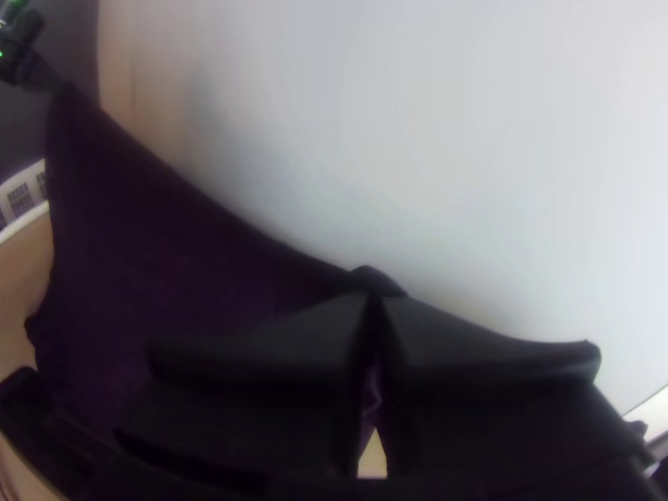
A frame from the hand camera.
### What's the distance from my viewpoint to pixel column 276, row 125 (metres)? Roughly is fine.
About 0.59 m

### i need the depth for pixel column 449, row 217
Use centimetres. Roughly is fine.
About 50 cm

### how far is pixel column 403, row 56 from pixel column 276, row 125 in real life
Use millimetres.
About 293 mm

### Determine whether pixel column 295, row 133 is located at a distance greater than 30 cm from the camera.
Yes

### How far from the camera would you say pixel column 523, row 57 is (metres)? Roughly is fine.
About 0.30 m

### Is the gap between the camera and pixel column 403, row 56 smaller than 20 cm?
No

